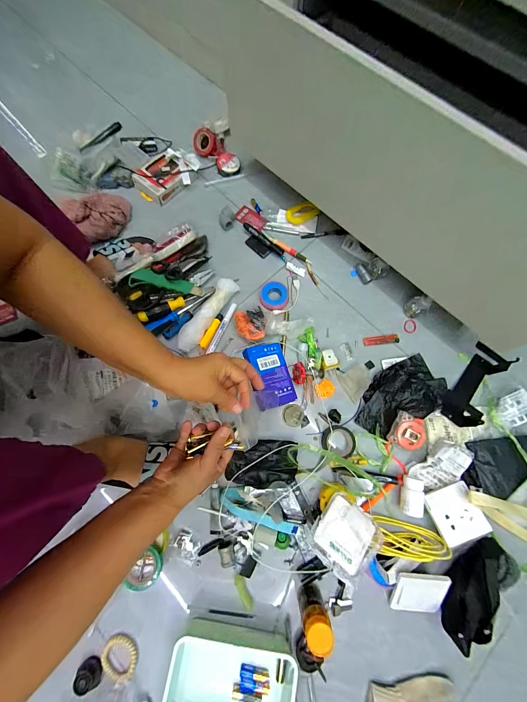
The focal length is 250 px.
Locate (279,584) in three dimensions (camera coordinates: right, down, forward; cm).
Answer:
(3.1, 44.2, 47.0)

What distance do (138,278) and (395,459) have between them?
26.64 inches

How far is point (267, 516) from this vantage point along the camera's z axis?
1.550 ft

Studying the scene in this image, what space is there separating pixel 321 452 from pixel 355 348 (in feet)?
0.85

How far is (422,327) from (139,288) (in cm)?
68.2

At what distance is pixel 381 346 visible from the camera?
592 millimetres

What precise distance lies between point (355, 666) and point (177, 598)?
0.35m

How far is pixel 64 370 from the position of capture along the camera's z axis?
477 millimetres

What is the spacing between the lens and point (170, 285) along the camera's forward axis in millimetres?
560

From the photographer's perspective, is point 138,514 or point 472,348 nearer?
point 138,514

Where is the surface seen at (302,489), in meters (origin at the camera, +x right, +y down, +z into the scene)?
(0.081, 0.285, 0.513)

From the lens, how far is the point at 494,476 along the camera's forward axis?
1.620ft

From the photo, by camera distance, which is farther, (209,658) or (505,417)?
(505,417)

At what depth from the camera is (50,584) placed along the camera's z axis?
0.24m

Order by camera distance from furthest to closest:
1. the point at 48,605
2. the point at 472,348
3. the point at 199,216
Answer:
the point at 199,216 → the point at 472,348 → the point at 48,605

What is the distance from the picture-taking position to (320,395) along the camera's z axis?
0.56m

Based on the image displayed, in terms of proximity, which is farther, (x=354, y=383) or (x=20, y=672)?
(x=354, y=383)

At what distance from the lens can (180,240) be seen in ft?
1.93

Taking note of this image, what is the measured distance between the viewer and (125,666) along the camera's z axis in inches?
17.46

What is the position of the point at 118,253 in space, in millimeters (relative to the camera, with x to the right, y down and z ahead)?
(-348, -236, 594)

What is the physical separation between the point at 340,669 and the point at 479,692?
249mm

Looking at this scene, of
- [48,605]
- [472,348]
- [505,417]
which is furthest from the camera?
[472,348]

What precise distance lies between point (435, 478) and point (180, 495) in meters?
0.51
